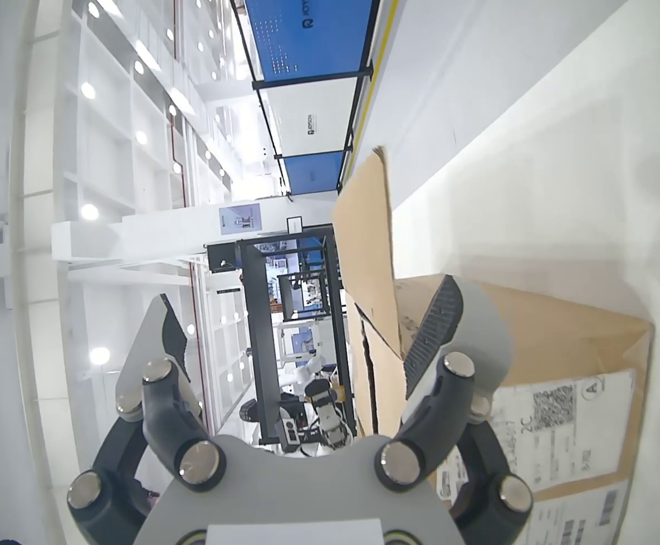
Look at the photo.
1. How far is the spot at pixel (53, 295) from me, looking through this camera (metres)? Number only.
3.42
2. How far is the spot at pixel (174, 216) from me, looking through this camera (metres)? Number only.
4.36
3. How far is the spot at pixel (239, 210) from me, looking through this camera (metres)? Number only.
4.47
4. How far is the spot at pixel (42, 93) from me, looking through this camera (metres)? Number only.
3.54
